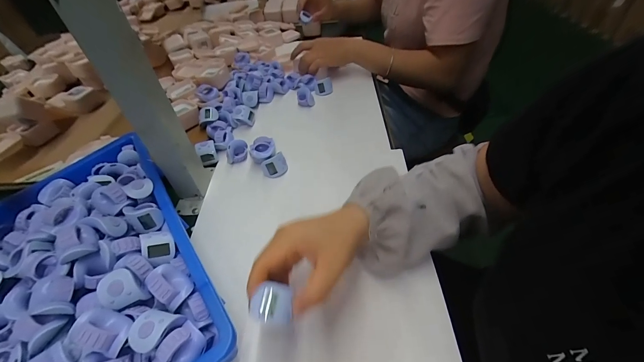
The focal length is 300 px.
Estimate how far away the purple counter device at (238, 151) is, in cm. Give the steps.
Opposite edges: (236, 139), (236, 163)
Physical size: about 4.1 cm
Size in pixels = 163 - 139 = 24 px
Distance from the camera = focal length * physical size / size in pixels = 300 * 4.1 / 24 = 51.2 cm
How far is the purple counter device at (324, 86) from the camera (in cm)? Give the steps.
Opposite edges: (325, 78), (325, 95)
Physical size: about 3.8 cm
Size in pixels = 95 - 78 = 17 px
Distance from the camera = focal length * physical size / size in pixels = 300 * 3.8 / 17 = 67.1 cm
